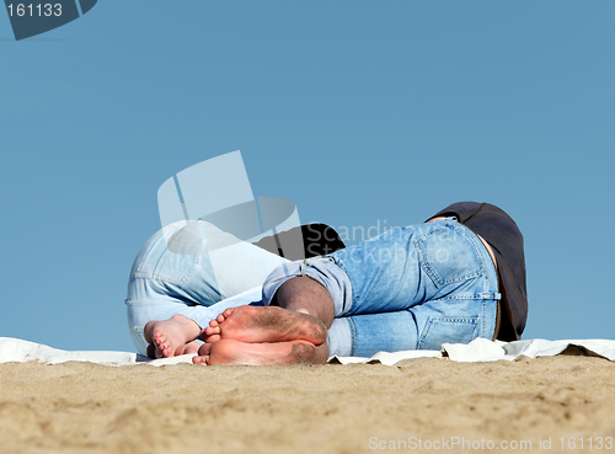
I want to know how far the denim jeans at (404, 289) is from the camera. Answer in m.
about 1.880 m
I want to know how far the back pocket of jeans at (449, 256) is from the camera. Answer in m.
about 1.892 m
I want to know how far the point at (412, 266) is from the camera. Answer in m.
about 1.872 m
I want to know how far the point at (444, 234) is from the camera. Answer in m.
about 1.914 m
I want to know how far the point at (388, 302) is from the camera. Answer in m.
about 1.886 m
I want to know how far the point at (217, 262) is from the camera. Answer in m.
about 2.166 m
